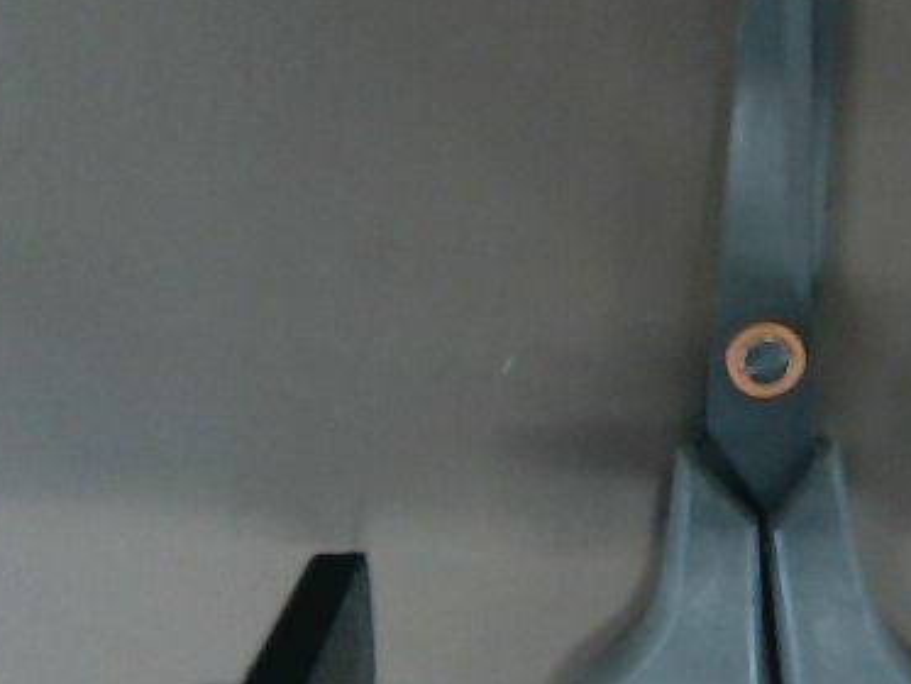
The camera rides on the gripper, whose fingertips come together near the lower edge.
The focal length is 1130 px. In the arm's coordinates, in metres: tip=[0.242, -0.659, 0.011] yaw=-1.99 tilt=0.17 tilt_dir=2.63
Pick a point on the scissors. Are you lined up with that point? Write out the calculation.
Scissors: at (760, 599)
Spot straight below the gripper: (679, 640)
Offset right in the picture: about 0.012 m
Offset up in the picture: about 0.004 m
Picture right, in the arm's axes = (cos(yaw), sin(yaw)) = (cos(-1.99), sin(-1.99)) = (-0.407, -0.913)
Picture up, in the arm's axes = (-sin(yaw), cos(yaw)) = (0.913, -0.407)
Move = offset right * picture right + offset up * picture up = 0.012 * (-0.407, -0.913) + 0.004 * (0.913, -0.407) = (-0.001, -0.013) m
Target = tip + move = (0.242, -0.659) + (-0.001, -0.013) = (0.241, -0.672) m
Distance to move = sqrt((-0.001)^2 + (-0.013)^2) = 0.013 m
Lined up (within 0.02 m)? 0.013 < 0.02, so yes
